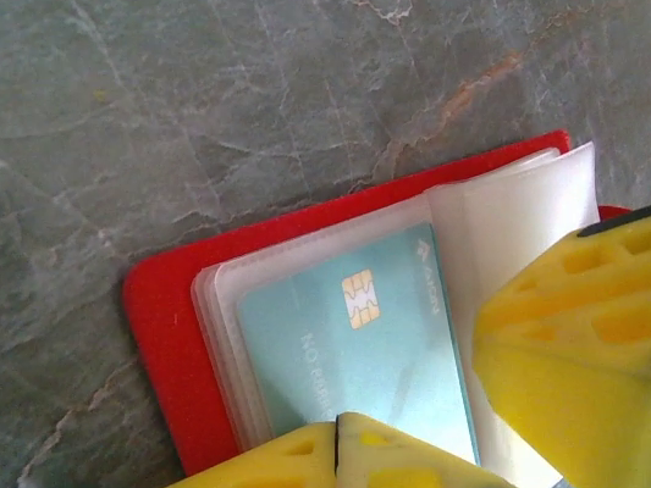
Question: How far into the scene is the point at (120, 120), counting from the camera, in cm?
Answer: It's about 8.1 cm away.

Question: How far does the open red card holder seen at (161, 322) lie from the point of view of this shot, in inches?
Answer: The open red card holder seen at (161, 322) sits about 3.1 in away.

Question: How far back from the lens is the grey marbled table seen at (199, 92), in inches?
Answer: 3.5 in from the camera.

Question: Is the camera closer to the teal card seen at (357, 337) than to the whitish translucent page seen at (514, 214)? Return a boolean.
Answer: true

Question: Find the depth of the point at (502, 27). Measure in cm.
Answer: Close to 15.8 cm.

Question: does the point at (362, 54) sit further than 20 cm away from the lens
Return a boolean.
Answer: false

